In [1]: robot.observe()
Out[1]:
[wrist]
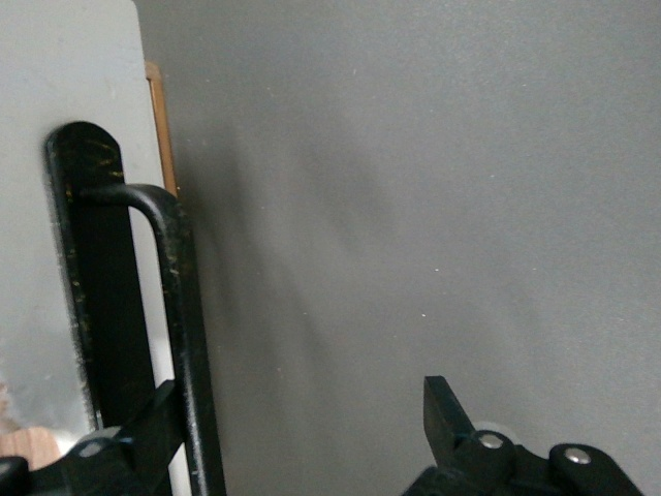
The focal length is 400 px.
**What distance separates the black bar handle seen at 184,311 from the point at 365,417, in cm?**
20.8 cm

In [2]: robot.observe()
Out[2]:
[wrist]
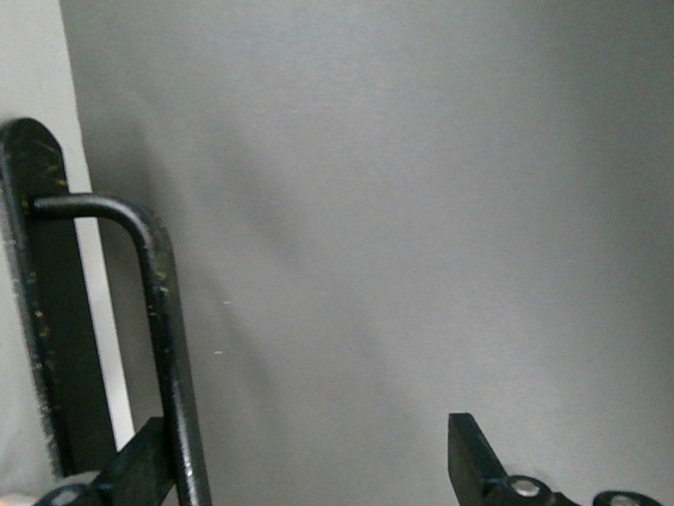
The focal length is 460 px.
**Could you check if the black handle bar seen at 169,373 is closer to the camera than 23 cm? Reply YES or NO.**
YES

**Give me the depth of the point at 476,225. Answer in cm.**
27.9 cm

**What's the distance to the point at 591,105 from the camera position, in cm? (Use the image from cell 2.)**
27.2 cm

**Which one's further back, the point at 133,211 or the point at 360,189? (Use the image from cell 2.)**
The point at 360,189

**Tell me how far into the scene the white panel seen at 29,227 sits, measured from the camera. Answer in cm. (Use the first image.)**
12.8 cm

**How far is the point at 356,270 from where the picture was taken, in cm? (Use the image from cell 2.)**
28.2 cm

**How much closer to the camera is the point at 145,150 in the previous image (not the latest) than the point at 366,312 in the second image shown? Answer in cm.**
12.0 cm

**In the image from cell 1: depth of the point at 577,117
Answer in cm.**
22.4 cm

